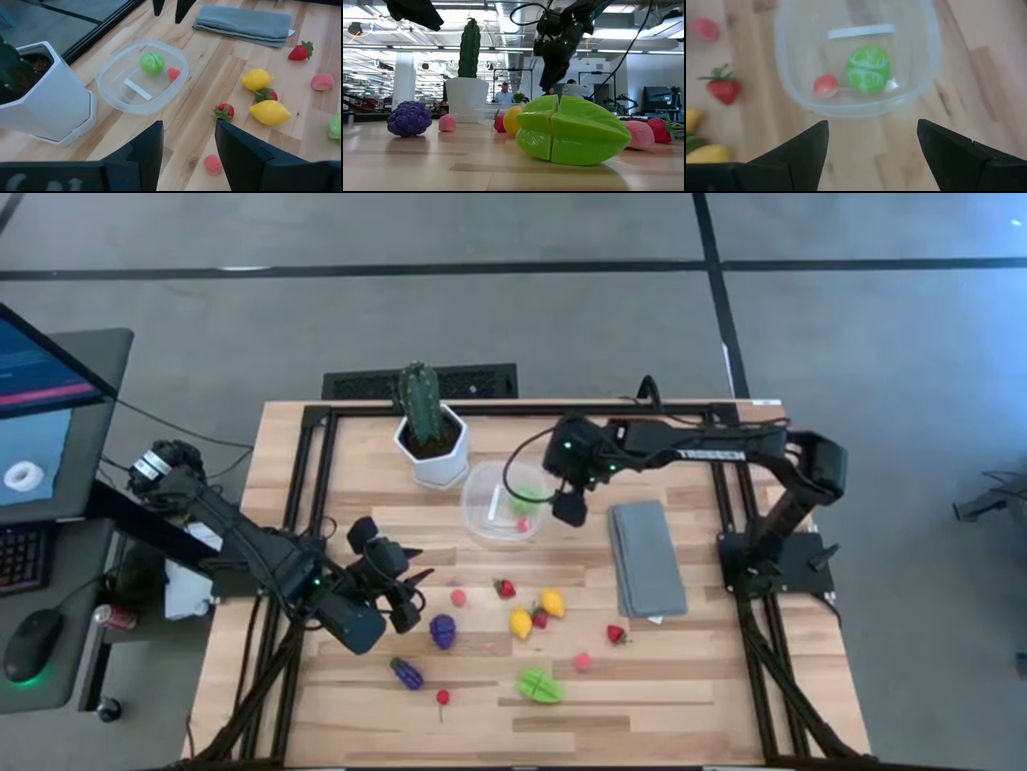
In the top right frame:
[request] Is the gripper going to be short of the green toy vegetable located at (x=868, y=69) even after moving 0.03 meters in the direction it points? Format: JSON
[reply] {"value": true}
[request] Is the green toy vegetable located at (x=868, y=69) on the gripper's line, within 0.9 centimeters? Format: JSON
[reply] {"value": false}
